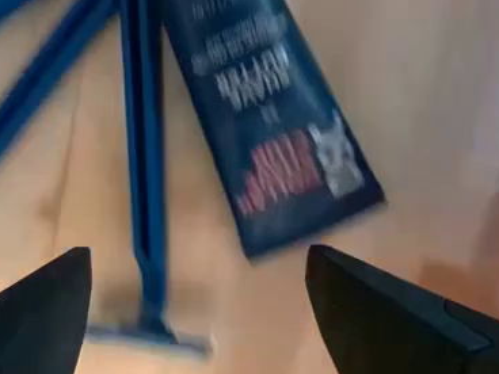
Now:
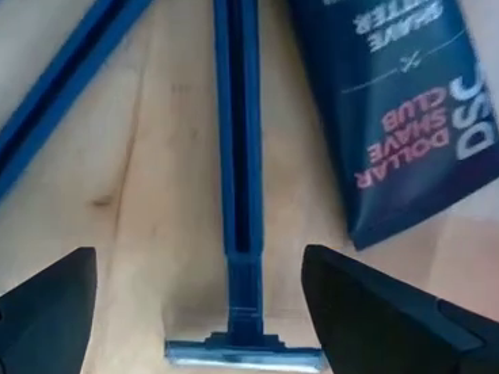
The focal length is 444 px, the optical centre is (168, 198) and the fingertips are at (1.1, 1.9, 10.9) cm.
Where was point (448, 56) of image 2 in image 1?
[304, 104]
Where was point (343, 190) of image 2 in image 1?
[235, 215]
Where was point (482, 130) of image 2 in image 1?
[350, 170]
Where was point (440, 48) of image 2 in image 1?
[295, 98]
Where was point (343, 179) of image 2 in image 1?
[233, 204]
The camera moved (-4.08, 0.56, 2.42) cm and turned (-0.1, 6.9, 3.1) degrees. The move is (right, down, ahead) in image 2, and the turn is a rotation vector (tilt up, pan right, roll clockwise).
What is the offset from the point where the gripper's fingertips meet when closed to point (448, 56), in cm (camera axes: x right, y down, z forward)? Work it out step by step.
Same point in image 1: (304, 104)
Lens distortion: small
Without the rotation = (304, 104) rotated by (0.1, -6.9, -3.1) degrees = (242, 100)
Disparity in x = 242 − 448 = -206 px
Pixels from centre = 242 − 168 = 74 px
Depth = (focal length × move right − pixels from centre × move ahead) ÷ disparity = (444 × (-4.08) − 74 × 2.42) ÷ (-206) = (-1811.52 − 179.08) ÷ (-206) = -1990.6 ÷ (-206) = 9.7 cm
Right of the camera = (x − centre x) × depth ÷ focal length = (448 − 168) × 9.7 ÷ 444 = 6.1 cm
Down from the camera = (y − centre y) × depth ÷ focal length = (56 − 198) × 9.7 ÷ 444 = -3.1 cm
From the fingertips = (right, down, depth) − fingertips = (6.1, -3.1, 9.7) − (1.1, 1.9, 10.9) = (5.0, -5.0, -1.2) cm
Between the fingers? no
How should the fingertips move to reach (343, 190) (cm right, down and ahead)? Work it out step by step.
Same point in image 1: (235, 215)
Lens distortion: small
Without the rotation = (235, 215) rotated by (0.1, -6.9, -3.1) degrees = (182, 212)
Disparity in x = 182 − 343 = -161 px
Pixels from centre = 182 − 168 = 14 px
Depth = (focal length × move right − pixels from centre × move ahead) ÷ disparity = (444 × (-4.08) − 14 × 2.42) ÷ (-161) = (-1811.52 − 33.88) ÷ (-161) = -1845.4 ÷ (-161) = 11.5 cm
Right of the camera = (x − centre x) × depth ÷ focal length = (343 − 168) × 11.5 ÷ 444 = 4.5 cm
Down from the camera = (y − centre y) × depth ÷ focal length = (190 − 198) × 11.5 ÷ 444 = -0.2 cm
From the fingertips = (right, down, depth) − fingertips = (4.5, -0.2, 11.5) − (1.1, 1.9, 10.9) = (3.4, -2.1, 0.6) cm
Between the fingers? maybe
